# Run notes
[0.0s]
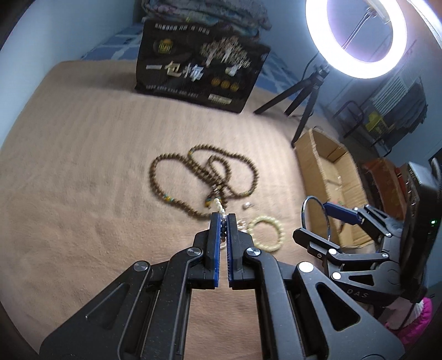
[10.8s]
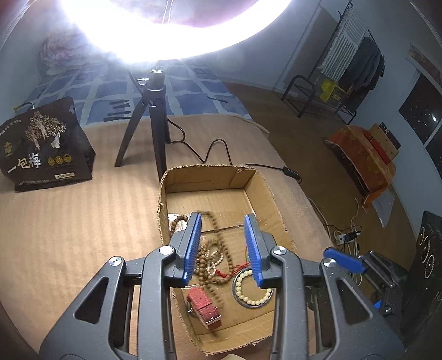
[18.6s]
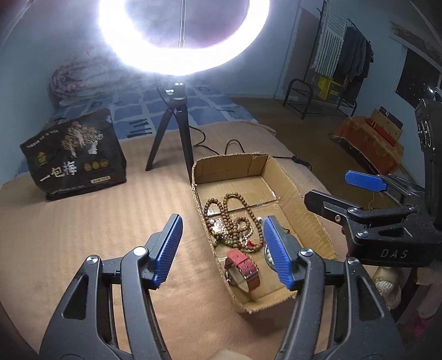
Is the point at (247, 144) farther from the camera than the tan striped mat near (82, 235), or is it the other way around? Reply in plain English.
Depth comparison of the point at (247, 144) and the tan striped mat near (82, 235): the farther is the point at (247, 144).

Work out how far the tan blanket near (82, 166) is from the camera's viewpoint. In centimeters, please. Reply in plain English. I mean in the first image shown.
Relative to the camera, the tan blanket near (82, 166) sits at a depth of 17.9 cm.

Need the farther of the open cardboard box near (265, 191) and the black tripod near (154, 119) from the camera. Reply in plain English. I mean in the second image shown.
Of the open cardboard box near (265, 191) and the black tripod near (154, 119), the one farther from the camera is the open cardboard box.

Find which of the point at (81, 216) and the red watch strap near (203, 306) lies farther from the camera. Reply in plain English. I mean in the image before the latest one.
Of the point at (81, 216) and the red watch strap near (203, 306), the camera is farther from the point at (81, 216).

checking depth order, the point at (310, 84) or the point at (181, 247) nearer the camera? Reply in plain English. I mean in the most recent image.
The point at (310, 84) and the point at (181, 247) differ in depth, and the closer of them is the point at (181, 247).

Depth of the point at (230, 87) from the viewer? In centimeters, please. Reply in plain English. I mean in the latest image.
The camera sees the point at (230, 87) at a depth of 166.1 cm.

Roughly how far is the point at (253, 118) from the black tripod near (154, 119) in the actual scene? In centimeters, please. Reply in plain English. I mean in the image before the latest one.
The straight-line distance between the point at (253, 118) and the black tripod near (154, 119) is 113.8 cm.

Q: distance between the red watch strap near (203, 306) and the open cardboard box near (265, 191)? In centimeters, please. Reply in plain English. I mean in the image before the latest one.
The actual distance between the red watch strap near (203, 306) and the open cardboard box near (265, 191) is close to 20.4 cm.

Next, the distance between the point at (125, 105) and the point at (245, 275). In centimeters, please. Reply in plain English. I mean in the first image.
Going straight from the point at (125, 105) to the point at (245, 275) covers 31.7 cm.

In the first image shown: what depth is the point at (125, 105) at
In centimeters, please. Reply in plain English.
Relative to the camera, the point at (125, 105) sits at a depth of 25.7 cm.

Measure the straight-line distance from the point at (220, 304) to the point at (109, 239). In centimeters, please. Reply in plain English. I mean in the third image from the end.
The vector from the point at (220, 304) to the point at (109, 239) has a length of 15.2 cm.

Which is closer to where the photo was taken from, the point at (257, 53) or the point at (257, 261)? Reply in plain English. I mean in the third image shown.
Of the point at (257, 53) and the point at (257, 261), the lower depth value goes to the point at (257, 261).

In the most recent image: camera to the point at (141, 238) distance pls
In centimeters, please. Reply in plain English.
Seen from the camera, the point at (141, 238) lies at a depth of 24.6 cm.

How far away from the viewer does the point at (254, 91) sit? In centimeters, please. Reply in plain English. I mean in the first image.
Measured from the camera, the point at (254, 91) is 44.0 cm away.

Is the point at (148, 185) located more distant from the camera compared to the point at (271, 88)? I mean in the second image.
no

